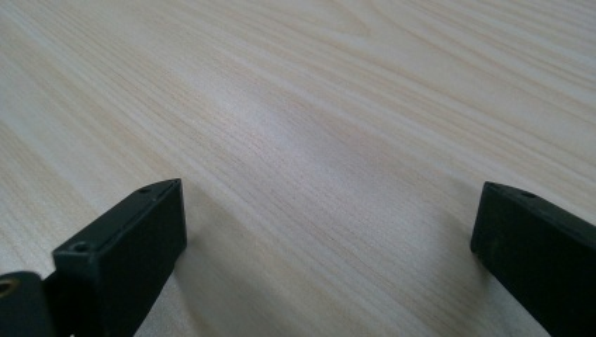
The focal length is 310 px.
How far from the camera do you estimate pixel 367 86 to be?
12.8 centimetres

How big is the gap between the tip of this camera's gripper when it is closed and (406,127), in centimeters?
4.1

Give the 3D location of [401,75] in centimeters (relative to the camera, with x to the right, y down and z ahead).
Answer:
(4.5, -4.0, 13.1)

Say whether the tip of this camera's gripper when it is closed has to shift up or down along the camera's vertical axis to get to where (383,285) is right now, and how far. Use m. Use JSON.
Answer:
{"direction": "down", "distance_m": 0.029}

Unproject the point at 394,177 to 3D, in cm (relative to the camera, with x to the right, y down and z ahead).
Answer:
(3.4, 0.3, 10.9)

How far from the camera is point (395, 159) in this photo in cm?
11.2

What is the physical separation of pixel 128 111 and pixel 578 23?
8.22 inches

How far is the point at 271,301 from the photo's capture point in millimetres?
90

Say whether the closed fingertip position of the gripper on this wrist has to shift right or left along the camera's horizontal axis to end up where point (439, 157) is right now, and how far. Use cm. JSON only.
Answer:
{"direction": "right", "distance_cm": 4.3}

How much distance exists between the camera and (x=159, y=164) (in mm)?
111

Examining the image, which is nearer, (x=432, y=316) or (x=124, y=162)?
(x=432, y=316)

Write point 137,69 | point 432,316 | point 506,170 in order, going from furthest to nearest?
point 137,69 → point 506,170 → point 432,316

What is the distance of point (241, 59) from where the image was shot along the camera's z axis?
5.32 inches

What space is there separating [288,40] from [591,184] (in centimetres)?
13.0

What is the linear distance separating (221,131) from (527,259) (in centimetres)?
10.1

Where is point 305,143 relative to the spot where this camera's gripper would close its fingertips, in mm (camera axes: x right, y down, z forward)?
(-6, -16, 3)

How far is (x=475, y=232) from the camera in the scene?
94 mm

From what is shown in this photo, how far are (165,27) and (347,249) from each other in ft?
0.432

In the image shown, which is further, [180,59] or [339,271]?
[180,59]

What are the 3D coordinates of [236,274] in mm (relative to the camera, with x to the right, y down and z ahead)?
(-19, 33, 94)

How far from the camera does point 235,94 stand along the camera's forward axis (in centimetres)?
12.6

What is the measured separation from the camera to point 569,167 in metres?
0.110

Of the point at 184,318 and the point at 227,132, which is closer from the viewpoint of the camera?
the point at 184,318

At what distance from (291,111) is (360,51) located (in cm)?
4.6

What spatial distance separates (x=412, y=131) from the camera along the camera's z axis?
11.7cm

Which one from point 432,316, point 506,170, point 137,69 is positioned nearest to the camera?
point 432,316
